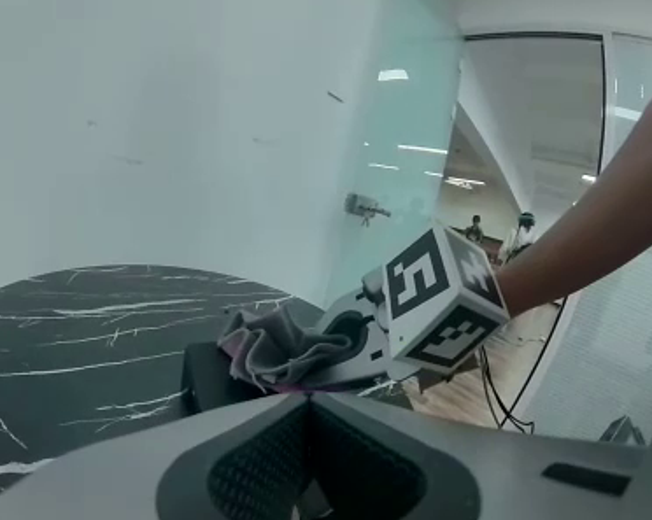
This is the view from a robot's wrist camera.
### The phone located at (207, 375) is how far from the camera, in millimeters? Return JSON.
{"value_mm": 220}

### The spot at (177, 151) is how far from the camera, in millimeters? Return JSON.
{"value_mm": 653}

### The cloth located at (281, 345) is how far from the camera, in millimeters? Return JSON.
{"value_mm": 251}

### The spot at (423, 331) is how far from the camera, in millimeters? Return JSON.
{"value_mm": 153}

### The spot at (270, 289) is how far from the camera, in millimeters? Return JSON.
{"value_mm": 725}

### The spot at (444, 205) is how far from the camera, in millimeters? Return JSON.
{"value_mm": 3965}

